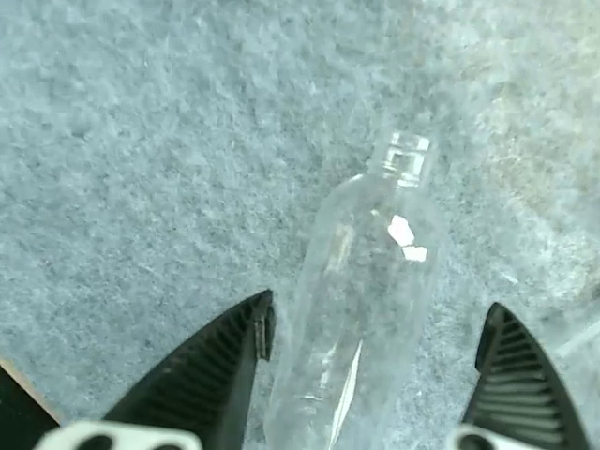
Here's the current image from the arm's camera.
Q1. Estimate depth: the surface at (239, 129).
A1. 14.0 centimeters

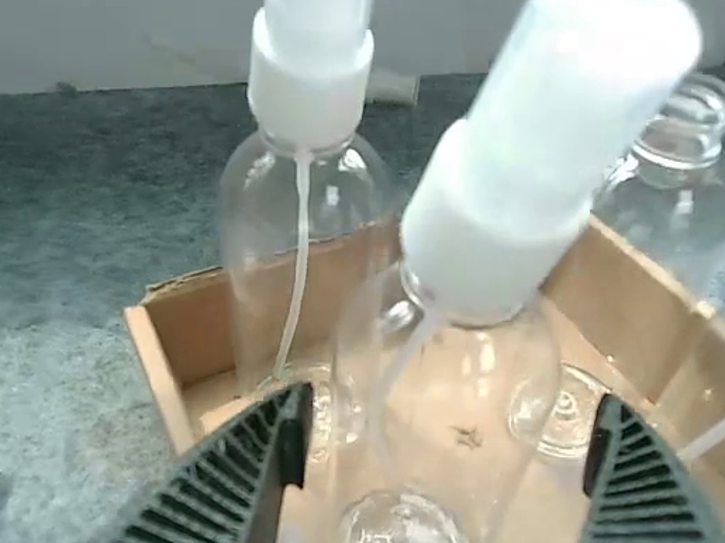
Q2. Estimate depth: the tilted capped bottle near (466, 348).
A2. 9.7 centimeters

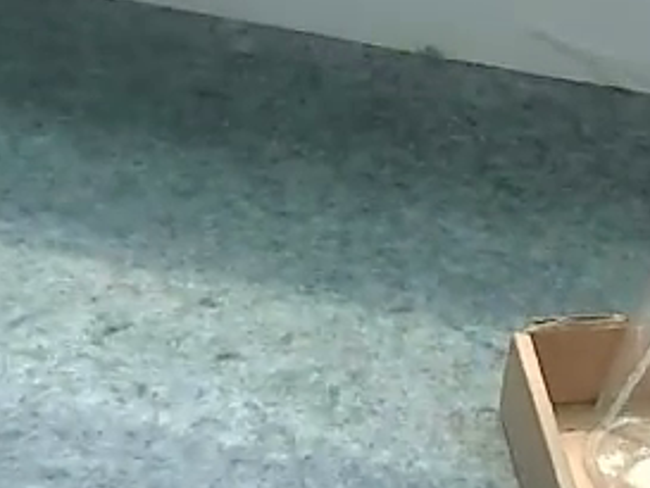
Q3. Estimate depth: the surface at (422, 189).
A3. 45.8 centimeters

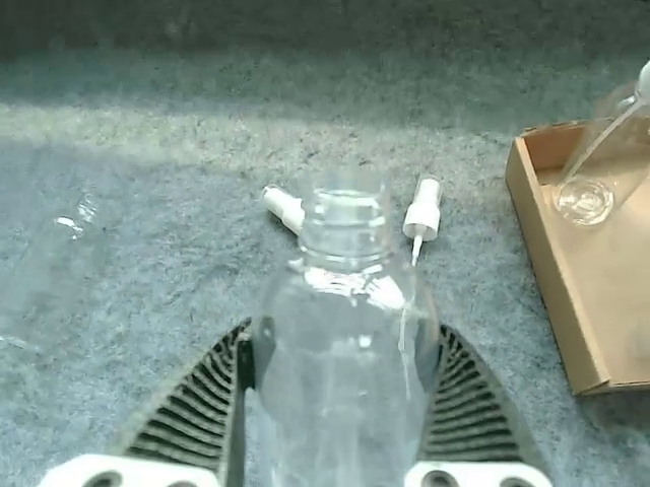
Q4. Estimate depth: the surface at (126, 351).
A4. 30.1 centimeters

